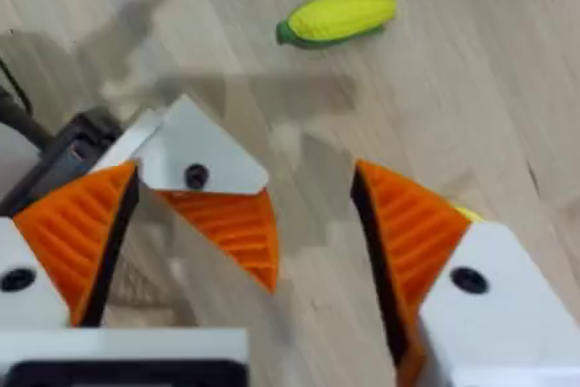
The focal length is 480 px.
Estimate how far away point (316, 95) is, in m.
0.387
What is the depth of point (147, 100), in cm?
38.2
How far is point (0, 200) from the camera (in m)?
0.188
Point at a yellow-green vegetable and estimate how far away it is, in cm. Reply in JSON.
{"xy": [337, 20], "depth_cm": 34.8}
